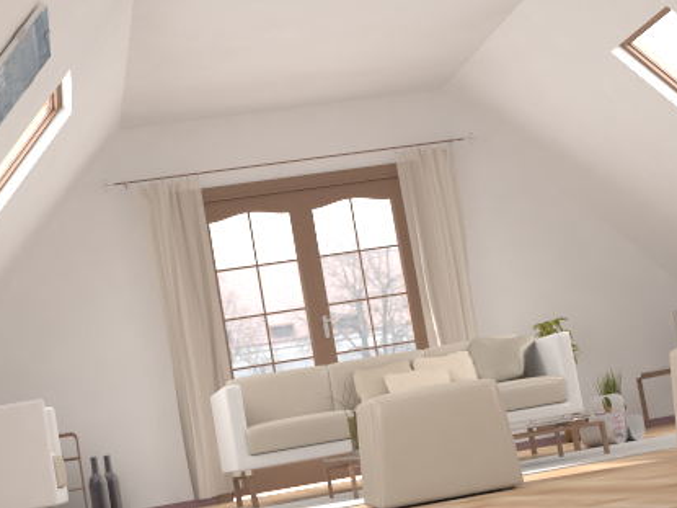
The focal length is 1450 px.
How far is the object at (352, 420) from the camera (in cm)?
664.2
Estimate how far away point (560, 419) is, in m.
6.728
